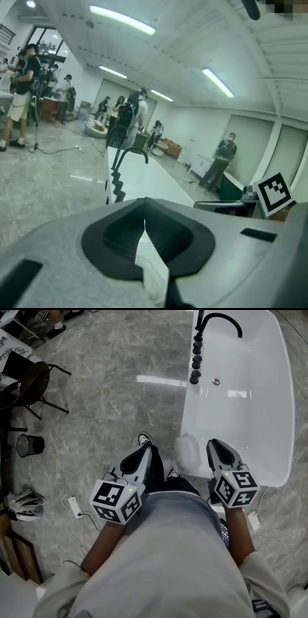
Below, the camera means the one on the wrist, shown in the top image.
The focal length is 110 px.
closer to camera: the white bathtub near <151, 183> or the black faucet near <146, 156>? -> the black faucet
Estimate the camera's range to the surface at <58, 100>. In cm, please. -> 254.0 cm
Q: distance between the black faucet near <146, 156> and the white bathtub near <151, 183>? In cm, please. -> 75.1 cm
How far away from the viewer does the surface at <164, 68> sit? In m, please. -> 2.799 m
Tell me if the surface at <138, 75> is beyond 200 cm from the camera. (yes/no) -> yes
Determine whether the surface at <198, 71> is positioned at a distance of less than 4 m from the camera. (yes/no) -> yes
